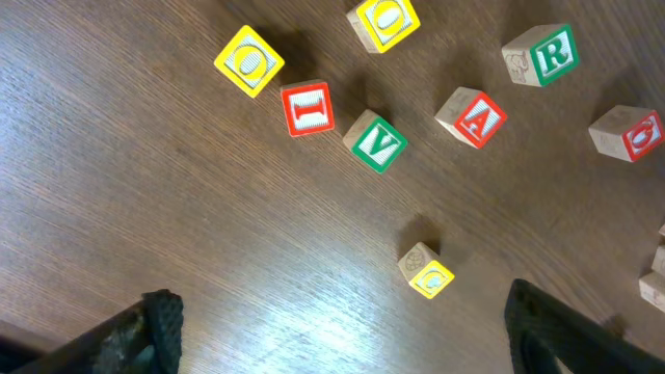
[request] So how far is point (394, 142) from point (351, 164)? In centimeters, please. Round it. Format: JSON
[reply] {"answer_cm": 5}
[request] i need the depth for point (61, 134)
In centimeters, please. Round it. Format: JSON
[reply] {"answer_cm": 23}
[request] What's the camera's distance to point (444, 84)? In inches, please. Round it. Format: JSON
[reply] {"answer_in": 10}
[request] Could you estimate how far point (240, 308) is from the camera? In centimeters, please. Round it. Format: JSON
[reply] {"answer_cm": 30}
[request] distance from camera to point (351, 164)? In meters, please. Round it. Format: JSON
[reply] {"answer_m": 0.26}
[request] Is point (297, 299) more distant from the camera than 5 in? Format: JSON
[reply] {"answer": true}
